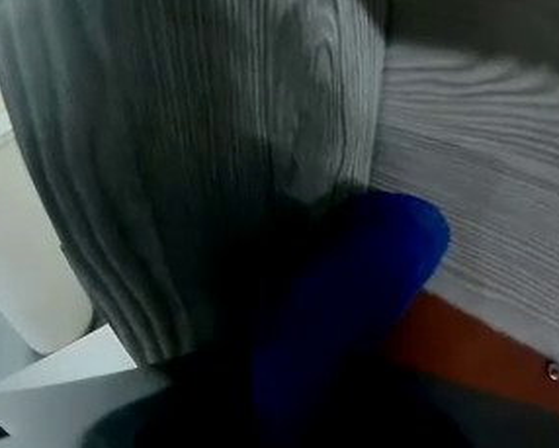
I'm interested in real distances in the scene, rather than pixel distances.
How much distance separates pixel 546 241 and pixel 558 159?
0.033 m

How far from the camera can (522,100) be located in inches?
3.03

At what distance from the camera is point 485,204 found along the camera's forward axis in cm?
10.3

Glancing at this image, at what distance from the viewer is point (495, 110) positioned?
0.280 ft

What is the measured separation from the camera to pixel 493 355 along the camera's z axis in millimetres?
112

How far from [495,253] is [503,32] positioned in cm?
8.6

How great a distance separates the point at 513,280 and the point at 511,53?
3.58 inches

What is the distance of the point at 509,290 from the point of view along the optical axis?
109 millimetres

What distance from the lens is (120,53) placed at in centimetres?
6.1

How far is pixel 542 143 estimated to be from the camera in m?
0.078

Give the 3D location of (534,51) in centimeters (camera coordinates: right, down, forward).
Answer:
(8.2, -5.4, 6.7)

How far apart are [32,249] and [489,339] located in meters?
1.171

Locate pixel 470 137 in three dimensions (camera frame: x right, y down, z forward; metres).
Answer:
(0.072, -0.032, 0.097)

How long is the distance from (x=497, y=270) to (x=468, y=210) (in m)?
0.033

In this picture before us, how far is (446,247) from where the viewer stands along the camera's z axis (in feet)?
0.403

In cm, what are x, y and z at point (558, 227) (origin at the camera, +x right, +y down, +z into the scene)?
(10.3, 0.3, 8.4)

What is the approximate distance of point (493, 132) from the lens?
8.9 cm
